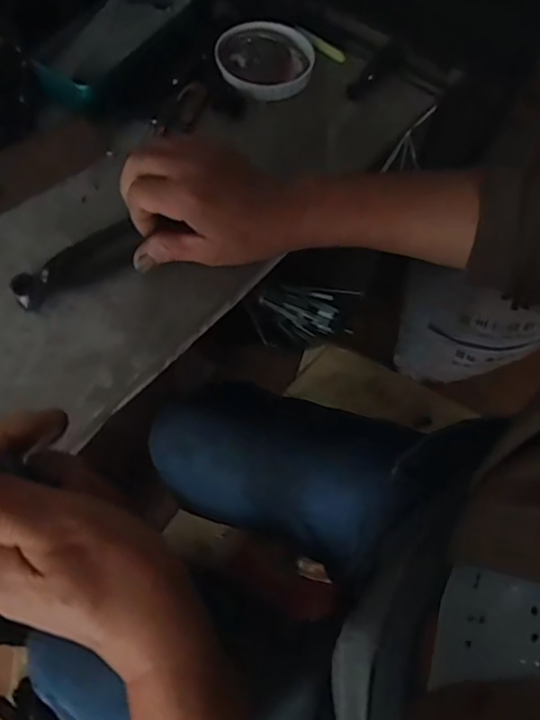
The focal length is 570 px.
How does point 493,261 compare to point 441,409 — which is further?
point 441,409

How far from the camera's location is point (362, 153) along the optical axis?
60.0cm

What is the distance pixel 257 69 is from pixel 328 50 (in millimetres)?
75

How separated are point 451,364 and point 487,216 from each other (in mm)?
871

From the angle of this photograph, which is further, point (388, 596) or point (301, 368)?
point (301, 368)

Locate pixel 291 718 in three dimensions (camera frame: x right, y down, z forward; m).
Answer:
(0.017, 0.280, 0.446)

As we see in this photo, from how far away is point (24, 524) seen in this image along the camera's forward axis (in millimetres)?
203

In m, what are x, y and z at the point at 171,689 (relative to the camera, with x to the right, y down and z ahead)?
(-0.037, 0.124, 0.215)

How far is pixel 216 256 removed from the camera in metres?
0.415

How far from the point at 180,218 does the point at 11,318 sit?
137 millimetres

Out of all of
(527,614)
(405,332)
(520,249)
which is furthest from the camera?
(405,332)

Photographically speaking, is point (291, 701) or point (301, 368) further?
point (301, 368)

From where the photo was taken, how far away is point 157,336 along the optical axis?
16.32 inches

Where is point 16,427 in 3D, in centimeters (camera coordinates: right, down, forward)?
(-10.4, 2.8, 23.5)

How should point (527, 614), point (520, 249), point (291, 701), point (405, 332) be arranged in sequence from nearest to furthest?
point (527, 614) < point (520, 249) < point (291, 701) < point (405, 332)

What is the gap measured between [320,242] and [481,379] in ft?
3.082

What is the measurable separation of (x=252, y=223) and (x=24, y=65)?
280 mm

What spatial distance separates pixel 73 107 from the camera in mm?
475

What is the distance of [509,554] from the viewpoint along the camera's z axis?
256 millimetres

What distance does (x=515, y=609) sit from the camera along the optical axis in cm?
25.1

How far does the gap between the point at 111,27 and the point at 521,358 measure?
98.9 cm

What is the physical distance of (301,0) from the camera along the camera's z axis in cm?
59.3

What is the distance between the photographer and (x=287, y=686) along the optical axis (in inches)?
17.90
